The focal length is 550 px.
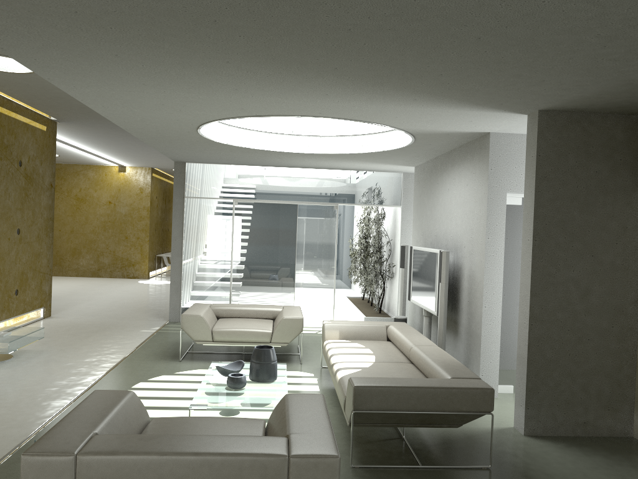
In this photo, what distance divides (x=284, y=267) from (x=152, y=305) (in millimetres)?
3318

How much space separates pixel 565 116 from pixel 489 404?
95.5 inches

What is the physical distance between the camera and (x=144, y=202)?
1627 centimetres

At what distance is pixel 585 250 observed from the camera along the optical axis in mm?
4607

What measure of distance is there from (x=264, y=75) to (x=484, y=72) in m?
1.48

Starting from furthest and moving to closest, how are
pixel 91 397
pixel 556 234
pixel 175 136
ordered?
pixel 175 136 > pixel 556 234 > pixel 91 397

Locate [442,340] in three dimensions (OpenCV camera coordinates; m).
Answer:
(1.33, 1.09, 5.94)

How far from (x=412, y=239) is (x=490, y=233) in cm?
312

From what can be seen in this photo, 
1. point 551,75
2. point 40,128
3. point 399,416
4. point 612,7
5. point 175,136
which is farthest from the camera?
point 40,128

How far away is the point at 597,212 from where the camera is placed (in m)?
4.61

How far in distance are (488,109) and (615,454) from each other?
2.90 metres

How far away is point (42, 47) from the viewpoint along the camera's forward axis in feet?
11.2

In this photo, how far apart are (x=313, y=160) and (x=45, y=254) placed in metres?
4.71

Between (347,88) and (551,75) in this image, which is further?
(347,88)

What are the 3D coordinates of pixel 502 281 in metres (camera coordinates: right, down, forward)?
(1.87, 0.43, 5.63)

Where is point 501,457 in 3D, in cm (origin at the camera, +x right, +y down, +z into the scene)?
(137, 163, 413)

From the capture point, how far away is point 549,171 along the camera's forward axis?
4.57m

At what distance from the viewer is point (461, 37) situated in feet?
9.68

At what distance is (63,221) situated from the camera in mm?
16116

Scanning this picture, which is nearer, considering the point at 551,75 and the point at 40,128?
the point at 551,75

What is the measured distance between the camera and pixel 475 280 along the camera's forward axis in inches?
230

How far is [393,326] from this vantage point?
628 cm
